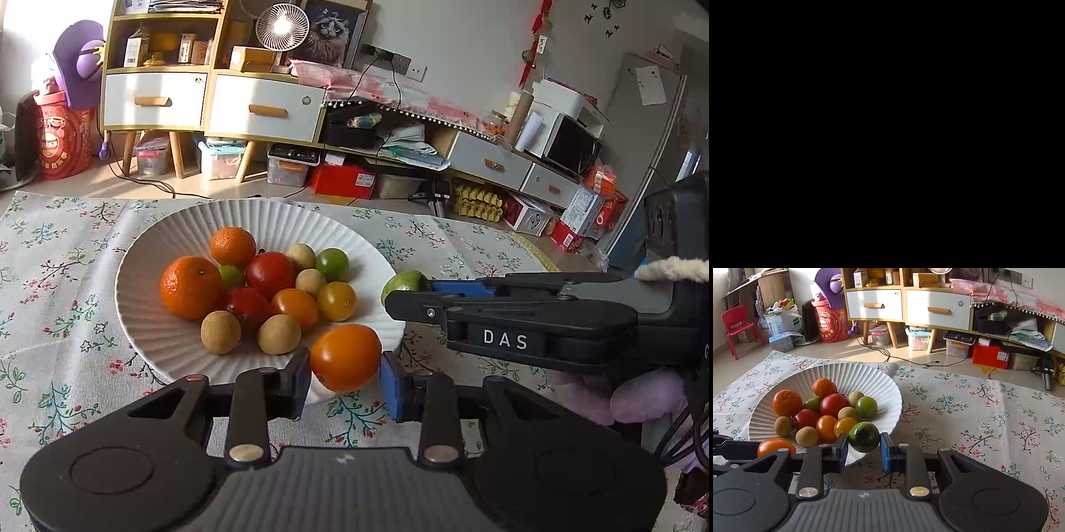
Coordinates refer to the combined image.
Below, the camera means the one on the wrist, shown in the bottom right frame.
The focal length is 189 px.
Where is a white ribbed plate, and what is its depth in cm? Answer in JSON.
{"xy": [880, 378], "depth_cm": 27.5}
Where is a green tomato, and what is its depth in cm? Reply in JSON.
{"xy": [864, 436], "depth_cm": 13.8}
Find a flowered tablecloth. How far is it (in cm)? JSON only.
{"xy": [979, 413], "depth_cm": 23.7}
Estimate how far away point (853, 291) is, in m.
1.040
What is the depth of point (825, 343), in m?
1.413
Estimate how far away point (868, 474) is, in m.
0.193
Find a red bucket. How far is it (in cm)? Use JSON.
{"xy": [831, 323], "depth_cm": 130.8}
